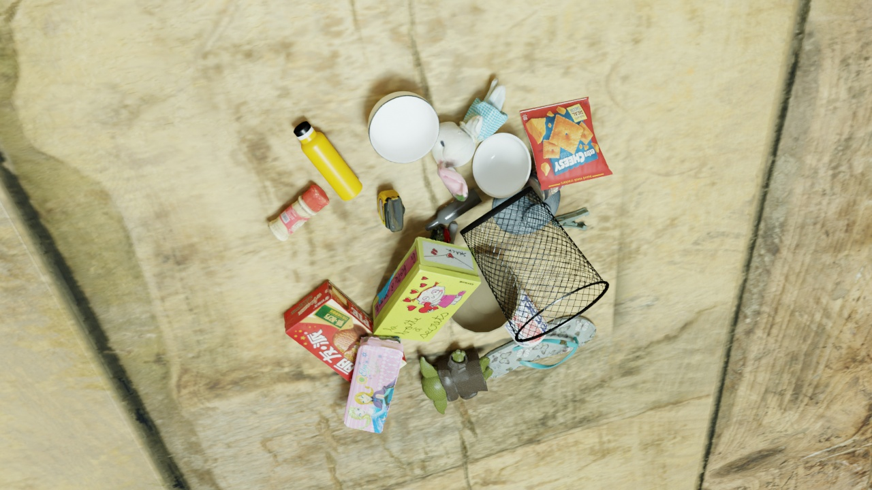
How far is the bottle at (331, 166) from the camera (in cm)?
101.2
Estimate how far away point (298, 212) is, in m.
1.028
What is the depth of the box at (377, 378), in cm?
121.9
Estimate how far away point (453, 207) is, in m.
1.115
